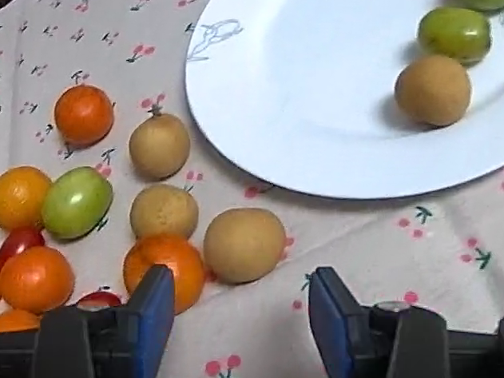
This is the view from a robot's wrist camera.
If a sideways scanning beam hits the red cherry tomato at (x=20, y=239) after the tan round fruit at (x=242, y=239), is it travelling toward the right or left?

Left.

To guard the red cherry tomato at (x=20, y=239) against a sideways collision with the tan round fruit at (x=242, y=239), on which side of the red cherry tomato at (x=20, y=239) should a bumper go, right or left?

Right.

